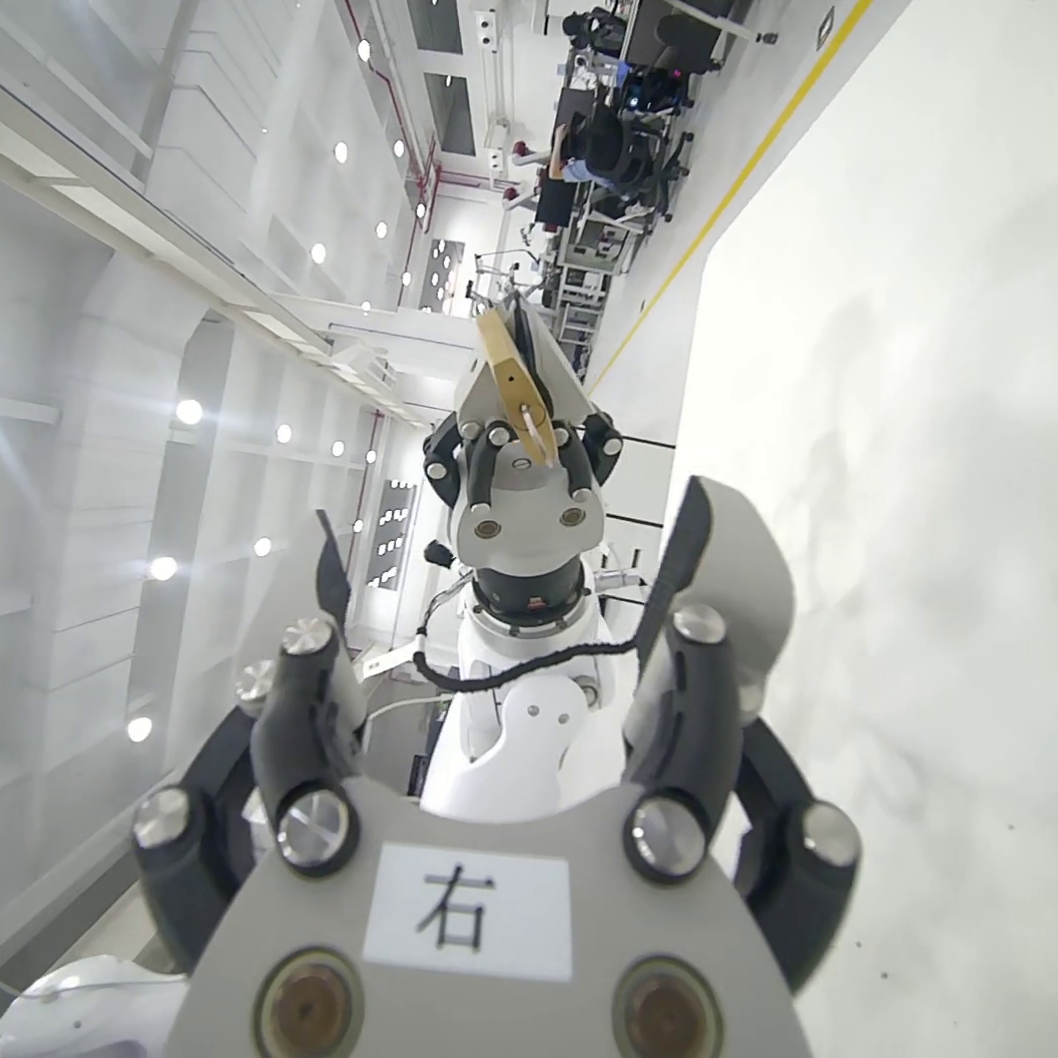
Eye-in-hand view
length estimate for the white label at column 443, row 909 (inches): 1.0
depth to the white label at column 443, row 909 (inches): 2.2
